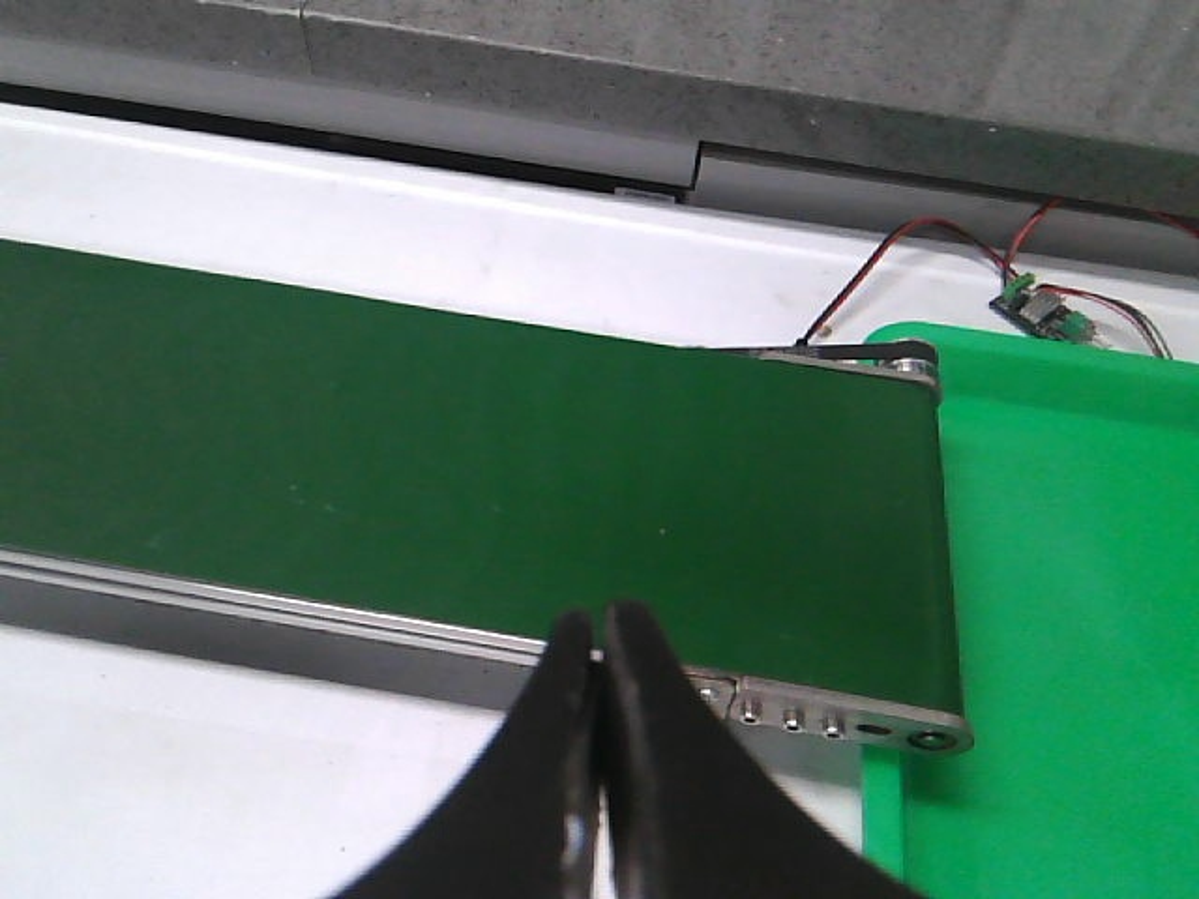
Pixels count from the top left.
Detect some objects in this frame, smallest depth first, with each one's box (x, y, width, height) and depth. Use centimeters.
dark green flat panel: [0, 243, 959, 469]; 35.4 cm
dark green flat panel: [877, 324, 322, 575]; 45.9 cm

